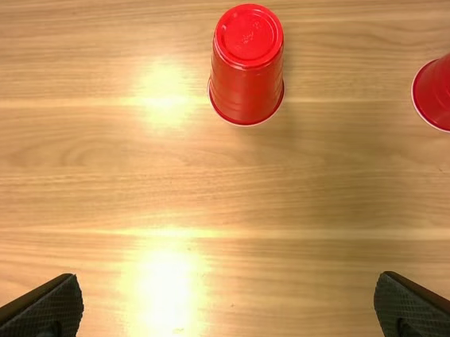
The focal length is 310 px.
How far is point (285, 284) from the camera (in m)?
0.36
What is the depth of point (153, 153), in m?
0.38
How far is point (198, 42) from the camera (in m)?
0.40
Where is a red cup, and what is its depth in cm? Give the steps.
Position in the image: (246, 87)
Opposite edges: (211, 64), (282, 64)
Apparent size = 282 - 211 = 71 px
Real size ~ 6.9 cm
Depth = focal length * real size / apparent size = 310 * 6.9 / 71 = 30.1 cm
